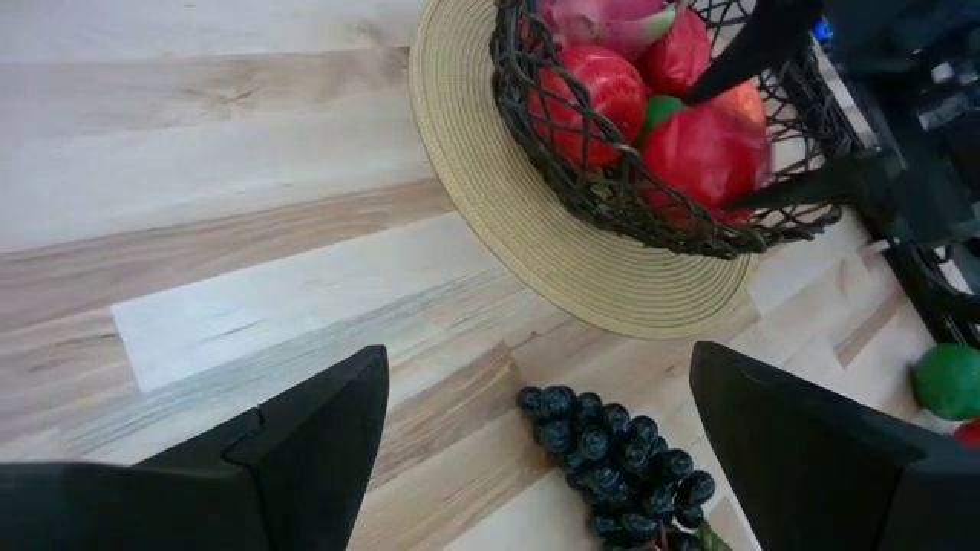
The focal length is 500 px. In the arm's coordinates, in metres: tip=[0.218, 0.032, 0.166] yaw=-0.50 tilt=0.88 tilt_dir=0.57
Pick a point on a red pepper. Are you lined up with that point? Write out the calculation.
Red pepper: pixel (604, 71)
Spot straight below the gripper: (339, 435)
Error right in the image ≈ 0.120 m
Error up in the image ≈ 0.226 m
Image right, in the arm's axes = (cos(yaw), sin(yaw)) = (cos(-0.50), sin(-0.50)) = (0.878, -0.479)
Image up, in the arm's axes = (-sin(yaw), cos(yaw)) = (0.479, 0.878)
Move = error right × image right + error up × image up = 0.120 × (0.878, -0.479) + 0.226 × (0.479, 0.878) = (0.214, 0.141) m
Goal = tip + move = (0.218, 0.032) + (0.214, 0.141) = (0.432, 0.173) m
Length of the move = √(0.214² + 0.141²) = 0.256 m
Lined up (within 0.02 m)? 0.256 ≥ 0.02, so no
